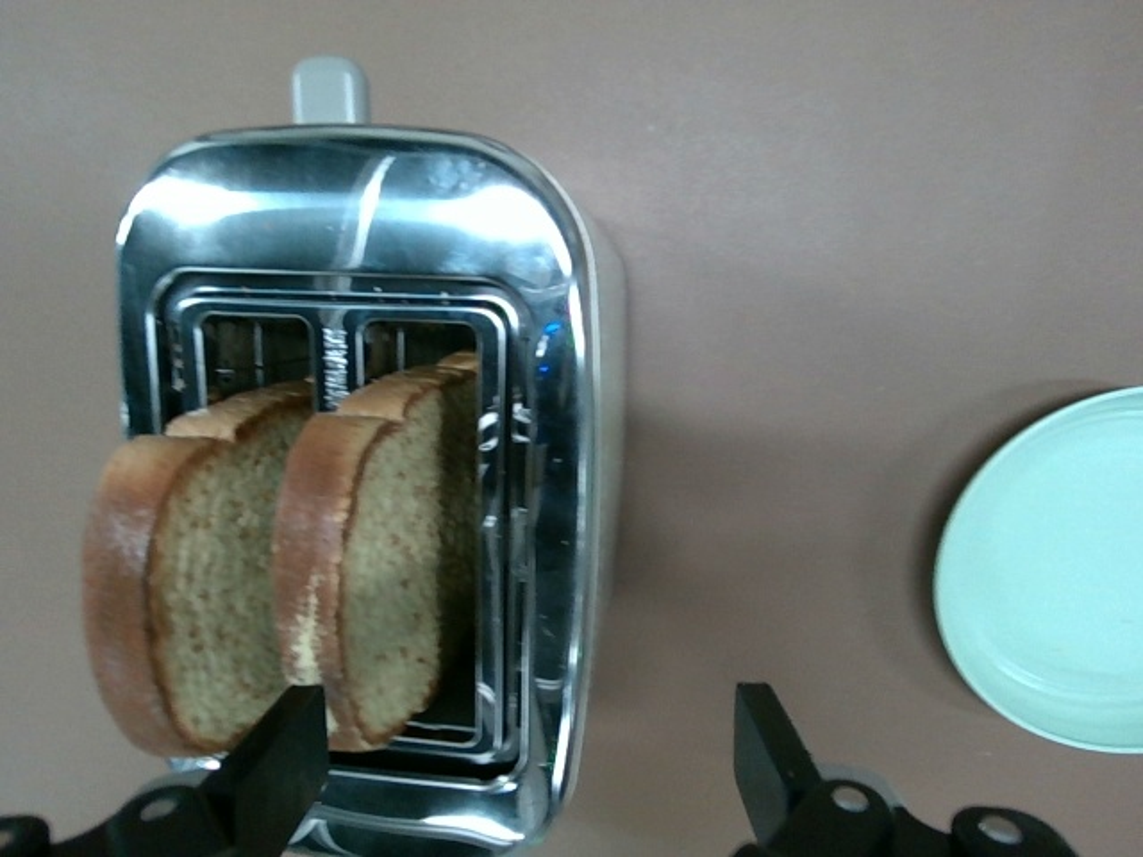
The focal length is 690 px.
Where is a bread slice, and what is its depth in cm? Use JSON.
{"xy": [175, 540], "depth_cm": 18.1}
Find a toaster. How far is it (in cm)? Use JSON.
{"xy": [340, 250], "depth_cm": 19.7}
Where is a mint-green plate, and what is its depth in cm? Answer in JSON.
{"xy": [1042, 545], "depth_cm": 37.0}
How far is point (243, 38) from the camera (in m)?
0.368
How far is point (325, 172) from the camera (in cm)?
19.5
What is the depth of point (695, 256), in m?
0.364
